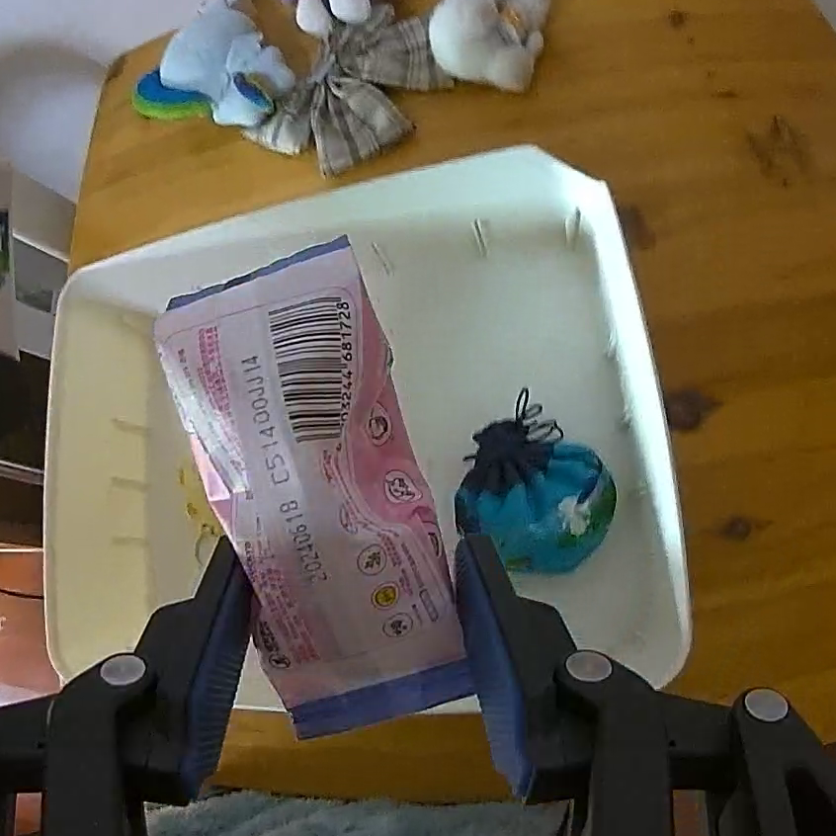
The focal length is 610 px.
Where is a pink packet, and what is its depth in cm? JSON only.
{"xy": [279, 359], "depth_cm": 10.6}
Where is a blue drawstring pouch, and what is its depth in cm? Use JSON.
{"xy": [537, 492], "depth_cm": 25.4}
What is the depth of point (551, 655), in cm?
7.8
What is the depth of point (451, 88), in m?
0.384
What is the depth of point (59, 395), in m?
0.319
